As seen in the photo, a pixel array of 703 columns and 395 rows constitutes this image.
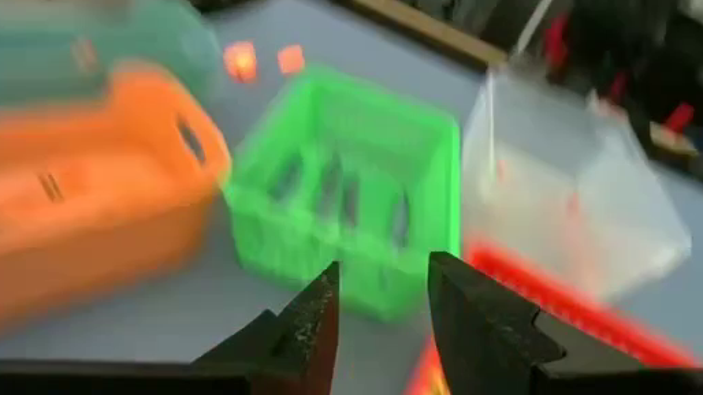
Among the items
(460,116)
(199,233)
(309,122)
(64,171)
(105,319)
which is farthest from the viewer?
(460,116)

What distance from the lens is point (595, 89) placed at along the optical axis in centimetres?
48.1

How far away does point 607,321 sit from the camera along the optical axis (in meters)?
0.21

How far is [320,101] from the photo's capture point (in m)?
0.31

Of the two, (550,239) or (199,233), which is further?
(550,239)

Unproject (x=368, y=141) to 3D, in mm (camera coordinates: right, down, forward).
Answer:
(12, -41, 323)

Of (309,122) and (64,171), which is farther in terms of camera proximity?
(309,122)

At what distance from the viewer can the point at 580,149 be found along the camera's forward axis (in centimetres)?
40.7

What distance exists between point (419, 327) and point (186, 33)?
0.26 metres

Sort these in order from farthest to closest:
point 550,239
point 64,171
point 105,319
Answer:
point 550,239 > point 64,171 > point 105,319

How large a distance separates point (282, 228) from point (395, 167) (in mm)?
152

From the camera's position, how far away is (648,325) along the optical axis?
0.981 ft

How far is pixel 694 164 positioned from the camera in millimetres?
476

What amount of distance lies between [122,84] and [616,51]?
460mm

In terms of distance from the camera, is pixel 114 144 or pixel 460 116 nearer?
pixel 114 144

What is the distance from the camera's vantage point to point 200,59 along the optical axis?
0.893 feet

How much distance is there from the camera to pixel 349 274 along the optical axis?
208mm

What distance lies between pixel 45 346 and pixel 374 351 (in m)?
0.14

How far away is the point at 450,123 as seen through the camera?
307 mm

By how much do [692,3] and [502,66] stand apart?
270 millimetres

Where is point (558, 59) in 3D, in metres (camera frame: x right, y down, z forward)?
(0.234, -0.156, 0.504)

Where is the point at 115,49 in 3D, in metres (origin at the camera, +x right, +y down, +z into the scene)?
(-0.178, -0.111, 0.324)

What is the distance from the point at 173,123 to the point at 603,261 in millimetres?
262
